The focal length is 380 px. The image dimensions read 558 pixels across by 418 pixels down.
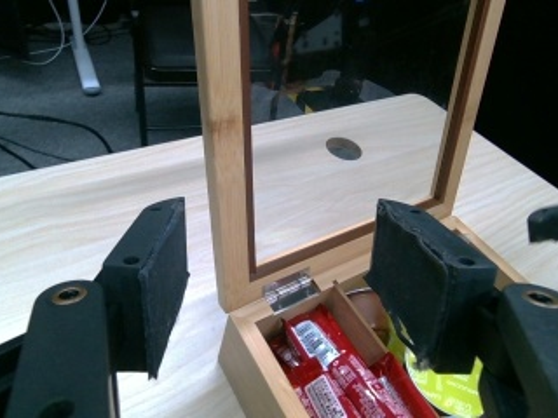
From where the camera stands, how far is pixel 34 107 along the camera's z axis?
139.5cm

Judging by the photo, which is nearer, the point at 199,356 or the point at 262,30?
the point at 262,30

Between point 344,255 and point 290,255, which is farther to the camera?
point 344,255

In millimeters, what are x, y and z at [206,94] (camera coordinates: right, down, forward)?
(-34, -54, 176)

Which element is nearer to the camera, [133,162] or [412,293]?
[412,293]

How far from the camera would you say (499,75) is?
1082mm

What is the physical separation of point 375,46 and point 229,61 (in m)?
0.105

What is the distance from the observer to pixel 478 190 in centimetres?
51.4

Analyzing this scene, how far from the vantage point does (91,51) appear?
1.757 meters

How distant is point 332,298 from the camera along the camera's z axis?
0.891 feet

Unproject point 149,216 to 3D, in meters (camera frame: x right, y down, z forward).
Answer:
(-0.032, 0.002, 0.091)

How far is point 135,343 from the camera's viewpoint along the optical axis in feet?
0.241

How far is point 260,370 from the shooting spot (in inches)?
8.54

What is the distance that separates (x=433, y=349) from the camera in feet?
0.253

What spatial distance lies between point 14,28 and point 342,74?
64.04 inches

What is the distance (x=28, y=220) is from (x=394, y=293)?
1.168 ft

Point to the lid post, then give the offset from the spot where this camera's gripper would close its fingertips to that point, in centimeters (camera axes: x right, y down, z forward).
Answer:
[224,131], offset (-2.8, -4.6, 7.3)

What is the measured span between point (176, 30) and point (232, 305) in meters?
1.131
